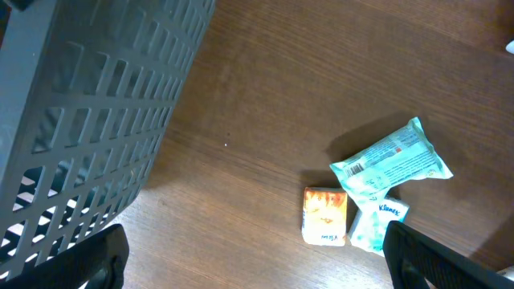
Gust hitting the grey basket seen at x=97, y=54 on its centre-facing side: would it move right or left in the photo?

Left.

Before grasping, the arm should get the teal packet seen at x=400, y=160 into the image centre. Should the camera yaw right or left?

Right.

